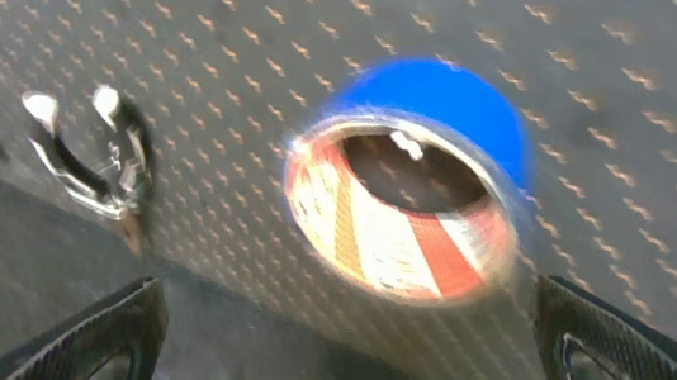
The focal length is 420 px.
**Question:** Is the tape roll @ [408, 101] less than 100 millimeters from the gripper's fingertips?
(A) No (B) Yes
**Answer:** (B)

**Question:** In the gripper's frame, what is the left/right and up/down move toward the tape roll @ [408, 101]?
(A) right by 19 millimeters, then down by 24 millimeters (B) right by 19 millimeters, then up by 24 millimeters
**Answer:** (B)

